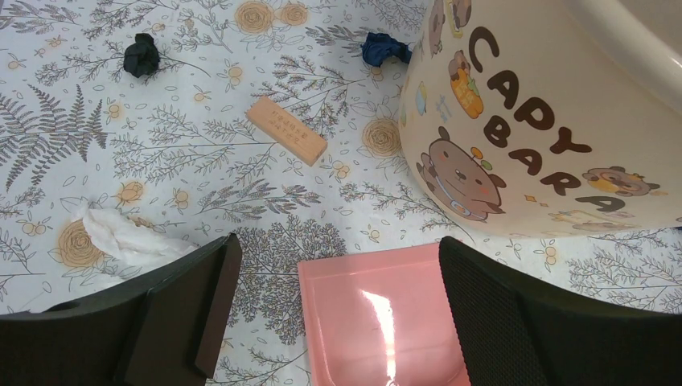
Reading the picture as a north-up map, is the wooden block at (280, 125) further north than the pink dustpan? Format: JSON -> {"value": "yes"}
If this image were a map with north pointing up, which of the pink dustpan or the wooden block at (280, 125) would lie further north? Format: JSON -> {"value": "the wooden block"}
